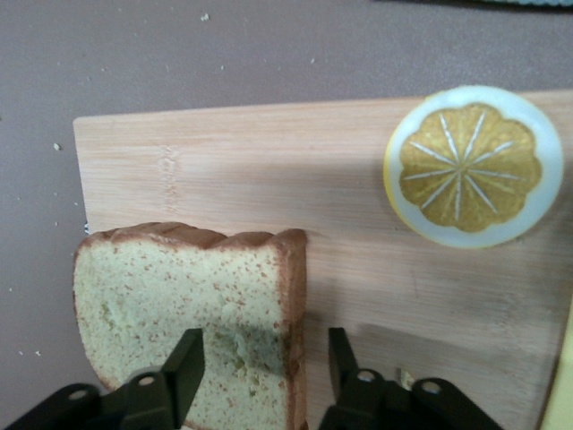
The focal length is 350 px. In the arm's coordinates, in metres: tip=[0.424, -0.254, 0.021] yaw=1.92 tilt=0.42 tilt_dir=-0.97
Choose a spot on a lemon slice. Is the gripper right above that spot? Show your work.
Lemon slice: pixel (474, 165)
Spot straight below the gripper: (265, 342)
Gap right in the picture ≈ 0.080 m
Gap up in the picture ≈ 0.084 m
Picture right, in the arm's axes = (cos(yaw), sin(yaw)) = (cos(1.92), sin(1.92)) = (-0.342, 0.940)
Picture up, in the arm's axes = (-sin(yaw), cos(yaw)) = (-0.940, -0.342)
Move = gap right · picture right + gap up · picture up = 0.080 · (-0.342, 0.940) + 0.084 · (-0.940, -0.342) = (-0.106, 0.046) m
New position = tip + move = (0.424, -0.254) + (-0.106, 0.046) = (0.318, -0.208) m
Length of the move = √((-0.106)² + 0.046²) = 0.116 m
Lined up (within 0.02 m)? 0.116 ≥ 0.02, so no
